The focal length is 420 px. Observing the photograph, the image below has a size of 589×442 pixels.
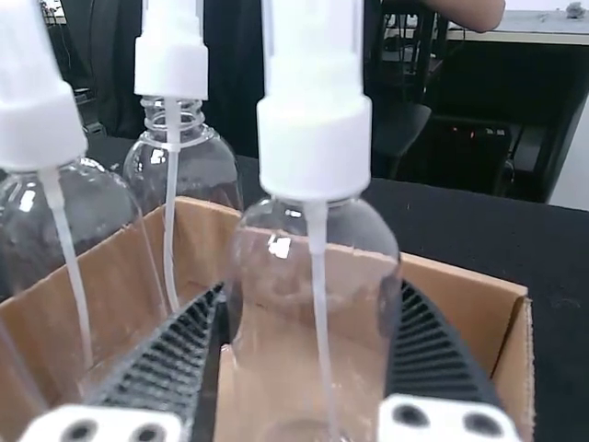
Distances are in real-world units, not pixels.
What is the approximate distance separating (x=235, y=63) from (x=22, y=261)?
1.687 feet

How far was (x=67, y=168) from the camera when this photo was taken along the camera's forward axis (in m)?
0.11

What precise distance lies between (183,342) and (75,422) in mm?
29

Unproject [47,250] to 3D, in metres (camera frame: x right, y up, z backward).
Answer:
(-0.066, -0.009, -0.116)

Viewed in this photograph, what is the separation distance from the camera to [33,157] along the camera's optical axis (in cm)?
10.3

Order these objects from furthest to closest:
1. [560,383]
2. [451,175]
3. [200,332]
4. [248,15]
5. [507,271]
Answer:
[451,175]
[248,15]
[507,271]
[560,383]
[200,332]

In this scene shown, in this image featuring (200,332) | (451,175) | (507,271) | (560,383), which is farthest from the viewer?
(451,175)

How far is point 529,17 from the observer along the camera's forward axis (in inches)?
56.40

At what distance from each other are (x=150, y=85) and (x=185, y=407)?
9.6 cm

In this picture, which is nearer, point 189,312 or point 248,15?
point 189,312

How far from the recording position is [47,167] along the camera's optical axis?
0.11 meters

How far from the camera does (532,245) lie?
0.896 feet

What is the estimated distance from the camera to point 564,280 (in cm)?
24.8

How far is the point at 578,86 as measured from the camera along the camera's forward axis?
1.45 meters

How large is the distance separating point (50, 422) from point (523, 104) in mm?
1785

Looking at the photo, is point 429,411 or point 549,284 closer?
point 429,411

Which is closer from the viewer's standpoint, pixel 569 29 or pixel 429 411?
pixel 429 411

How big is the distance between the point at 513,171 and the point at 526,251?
1.72 metres

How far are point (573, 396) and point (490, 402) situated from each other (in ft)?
0.49

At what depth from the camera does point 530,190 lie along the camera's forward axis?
1732 mm

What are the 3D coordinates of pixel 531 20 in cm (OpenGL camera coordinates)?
(81.6, 66.1, -140.6)

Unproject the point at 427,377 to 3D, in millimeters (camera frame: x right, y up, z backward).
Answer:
(29, -33, -87)

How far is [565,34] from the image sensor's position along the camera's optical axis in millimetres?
1254
